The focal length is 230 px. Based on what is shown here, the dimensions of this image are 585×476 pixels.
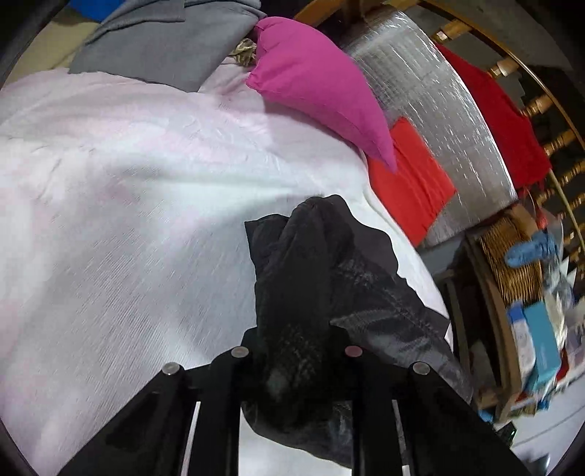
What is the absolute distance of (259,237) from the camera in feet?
0.684

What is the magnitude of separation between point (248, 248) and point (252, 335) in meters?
0.125

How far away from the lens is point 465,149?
0.665 meters

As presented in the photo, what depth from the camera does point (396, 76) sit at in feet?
1.959

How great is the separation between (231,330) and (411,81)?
97.3 centimetres

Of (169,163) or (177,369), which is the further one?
(169,163)

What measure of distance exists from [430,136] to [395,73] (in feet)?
0.959

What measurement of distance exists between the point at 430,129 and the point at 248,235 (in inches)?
35.52

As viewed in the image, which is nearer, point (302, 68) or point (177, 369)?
point (177, 369)

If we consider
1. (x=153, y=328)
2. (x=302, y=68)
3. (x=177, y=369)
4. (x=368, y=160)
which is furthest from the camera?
(x=368, y=160)

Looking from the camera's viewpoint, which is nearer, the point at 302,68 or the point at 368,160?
the point at 302,68

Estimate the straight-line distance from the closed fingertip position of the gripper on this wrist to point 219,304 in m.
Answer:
0.070

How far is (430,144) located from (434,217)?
30.9cm

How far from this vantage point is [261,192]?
0.269 m

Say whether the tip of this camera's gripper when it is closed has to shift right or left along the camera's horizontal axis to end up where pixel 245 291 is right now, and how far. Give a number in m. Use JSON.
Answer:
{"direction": "left", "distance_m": 0.040}

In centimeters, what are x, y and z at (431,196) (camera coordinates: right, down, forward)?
(55.2, -21.5, 74.8)

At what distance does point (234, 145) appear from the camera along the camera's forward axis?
0.281m

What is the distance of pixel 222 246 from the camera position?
196 millimetres

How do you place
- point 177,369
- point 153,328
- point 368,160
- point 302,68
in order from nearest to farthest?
point 177,369, point 153,328, point 302,68, point 368,160

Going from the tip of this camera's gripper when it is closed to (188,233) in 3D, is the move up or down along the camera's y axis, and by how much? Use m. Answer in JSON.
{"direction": "up", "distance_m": 0.050}

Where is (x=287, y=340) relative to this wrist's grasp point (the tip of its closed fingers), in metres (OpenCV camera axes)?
(-0.002, 0.004, -0.038)

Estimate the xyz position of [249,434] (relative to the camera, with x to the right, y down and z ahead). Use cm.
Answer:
(-3.1, 13.2, 12.1)

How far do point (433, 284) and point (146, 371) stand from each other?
897 millimetres

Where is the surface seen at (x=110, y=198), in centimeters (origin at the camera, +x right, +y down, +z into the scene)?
(-14.9, -4.3, 13.5)

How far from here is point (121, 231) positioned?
0.135 m

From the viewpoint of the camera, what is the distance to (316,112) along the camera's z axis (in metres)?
0.343

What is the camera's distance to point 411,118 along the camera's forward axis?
69.1 centimetres
